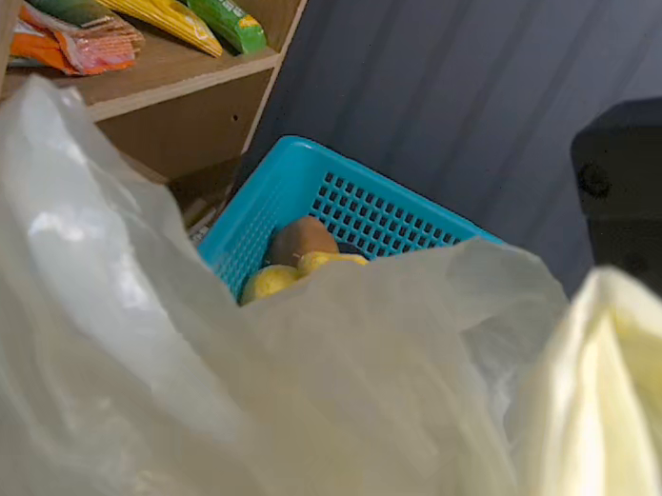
Is the basket at pixel (x=333, y=197) nearer the camera than the point at (x=81, y=66) is? Yes or no?
no
Is the point at (x=325, y=190) nearer the camera than the point at (x=251, y=226) is? Yes or no?
no
Is the point at (x=162, y=96) nearer the camera than the point at (x=465, y=133) is? Yes or no?
yes
What distance is the point at (x=336, y=58) from the camera at?
644 mm
The point at (x=489, y=176) is how far from the camera?
656 mm
